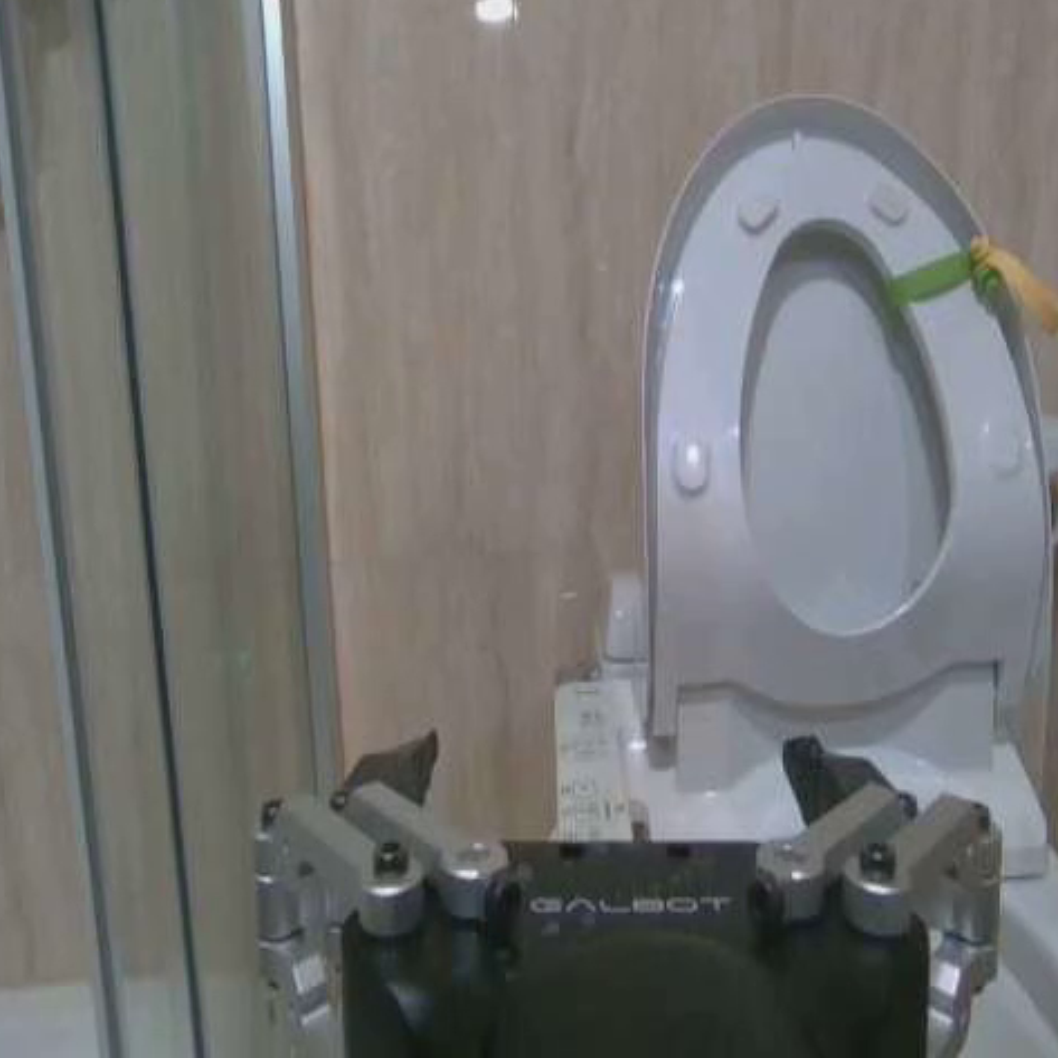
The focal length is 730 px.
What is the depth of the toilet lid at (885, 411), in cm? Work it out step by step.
True span ≈ 36.0 cm
Edges: (646, 418), (1037, 407)
Span in pixels = √((1037 - 646)² + (418 - 407)²) = 391 px
Depth = focal length × true span / span in pixels = 730 × 36.0 / 391 = 67.2 cm
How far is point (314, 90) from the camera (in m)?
0.906
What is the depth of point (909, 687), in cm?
68.6
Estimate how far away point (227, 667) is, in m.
0.785
